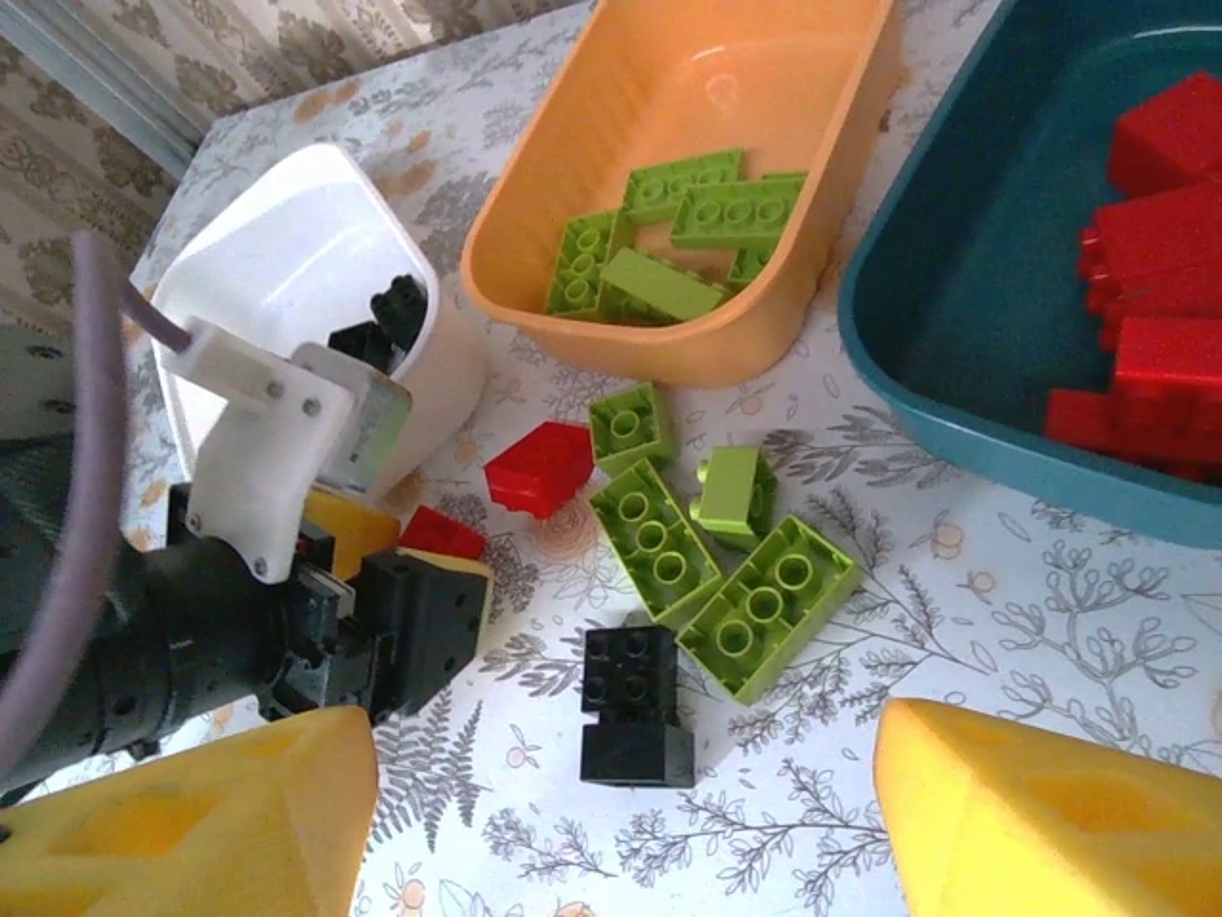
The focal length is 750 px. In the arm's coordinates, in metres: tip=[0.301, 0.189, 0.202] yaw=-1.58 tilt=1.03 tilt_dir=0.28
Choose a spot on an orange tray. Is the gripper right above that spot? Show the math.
Orange tray: pixel (764, 86)
Where the gripper would land: (870, 828)
Gap right in the picture ≈ 0.012 m (measured parallel to the ground, though from here the point appears left of the landing spot)
Gap up in the picture ≈ 0.364 m
Picture right, in the arm's axes = (cos(yaw), sin(yaw)) = (cos(-1.58), sin(-1.58)) = (-0.009, -1.000)
Picture up, in the arm's axes = (-sin(yaw), cos(yaw)) = (1.000, -0.009)
Move = gap right × picture right + gap up × picture up = 0.012 × (-0.009, -1.000) + 0.364 × (1.000, -0.009) = (0.364, -0.015) m
New position = tip + move = (0.301, 0.189) + (0.364, -0.015) = (0.665, 0.174) m
Distance to move = √(0.364² + (-0.015)²) = 0.364 m
Lined up (within 0.02 m)? 0.364 ≥ 0.02, so no
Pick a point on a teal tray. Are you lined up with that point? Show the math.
Teal tray: pixel (955, 287)
Where the gripper would land: (870, 828)
Gap right in the picture ≈ 0.071 m
Gap up in the picture ≈ 0.196 m
Picture right, in the arm's axes = (cos(yaw), sin(yaw)) = (cos(-1.58), sin(-1.58)) = (-0.009, -1.000)
Picture up, in the arm's axes = (-sin(yaw), cos(yaw)) = (1.000, -0.009)
Move = gap right × picture right + gap up × picture up = 0.071 × (-0.009, -1.000) + 0.196 × (1.000, -0.009) = (0.195, -0.073) m
New position = tip + move = (0.301, 0.189) + (0.195, -0.073) = (0.496, 0.116) m
Distance to move = √(0.195² + (-0.073)²) = 0.208 m
Lined up (within 0.02 m)? 0.208 ≥ 0.02, so no
